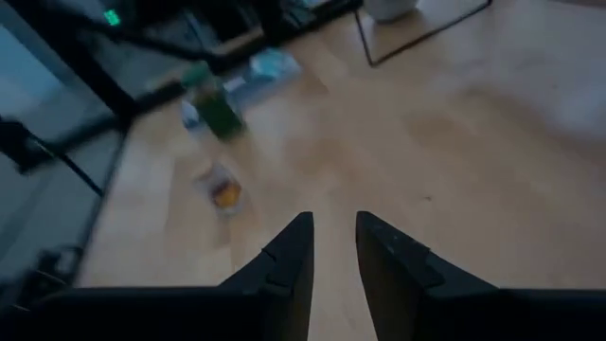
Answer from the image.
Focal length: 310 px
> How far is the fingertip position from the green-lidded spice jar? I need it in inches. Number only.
13.5
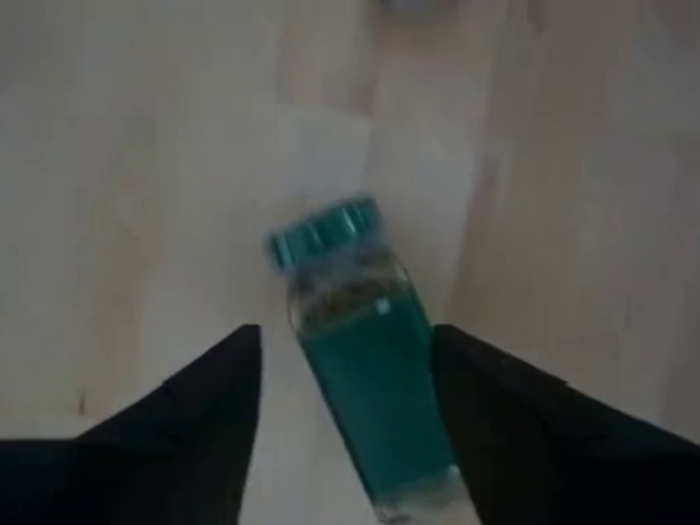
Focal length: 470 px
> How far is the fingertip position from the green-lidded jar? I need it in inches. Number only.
1.2
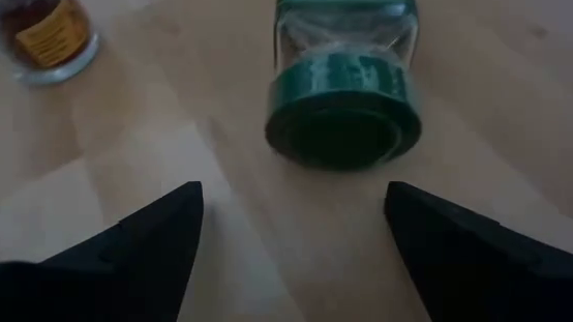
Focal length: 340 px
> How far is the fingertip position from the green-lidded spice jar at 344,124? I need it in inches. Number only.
1.3
